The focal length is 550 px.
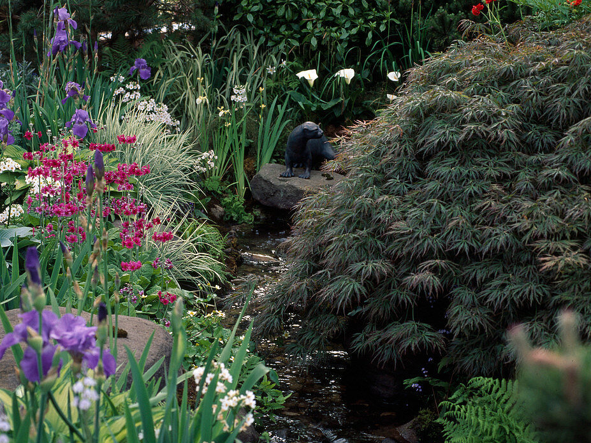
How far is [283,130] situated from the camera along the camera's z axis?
23.6 feet

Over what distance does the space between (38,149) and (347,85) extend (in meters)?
4.19

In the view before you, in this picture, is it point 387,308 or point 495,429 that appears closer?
point 495,429

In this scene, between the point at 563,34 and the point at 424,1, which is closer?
the point at 563,34

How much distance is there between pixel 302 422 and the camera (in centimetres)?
304

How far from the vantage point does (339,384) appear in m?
3.46

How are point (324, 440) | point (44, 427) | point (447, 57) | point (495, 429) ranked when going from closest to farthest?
point (44, 427), point (495, 429), point (324, 440), point (447, 57)

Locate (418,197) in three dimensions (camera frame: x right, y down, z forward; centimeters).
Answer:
(67, -13, 304)

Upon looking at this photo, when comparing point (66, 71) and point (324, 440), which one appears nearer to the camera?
point (324, 440)

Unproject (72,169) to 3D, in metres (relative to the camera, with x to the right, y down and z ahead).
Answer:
(-1.32, -0.31, 3.19)

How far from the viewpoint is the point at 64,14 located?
4.08m

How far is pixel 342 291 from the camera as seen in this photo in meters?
2.94

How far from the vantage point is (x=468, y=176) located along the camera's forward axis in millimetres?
2976

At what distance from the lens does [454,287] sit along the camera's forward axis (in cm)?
287

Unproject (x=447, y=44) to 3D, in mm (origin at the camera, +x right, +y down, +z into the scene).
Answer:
(2018, -2361, 7397)

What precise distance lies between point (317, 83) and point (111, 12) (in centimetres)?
282

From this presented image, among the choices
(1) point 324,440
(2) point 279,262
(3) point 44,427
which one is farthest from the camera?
(2) point 279,262

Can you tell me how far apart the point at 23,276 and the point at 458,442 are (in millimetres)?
2102

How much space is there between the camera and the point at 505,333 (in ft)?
8.63

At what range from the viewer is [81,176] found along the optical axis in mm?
3478

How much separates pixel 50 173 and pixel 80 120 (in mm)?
469

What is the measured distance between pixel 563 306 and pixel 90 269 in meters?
2.04

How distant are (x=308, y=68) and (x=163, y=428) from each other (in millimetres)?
6931
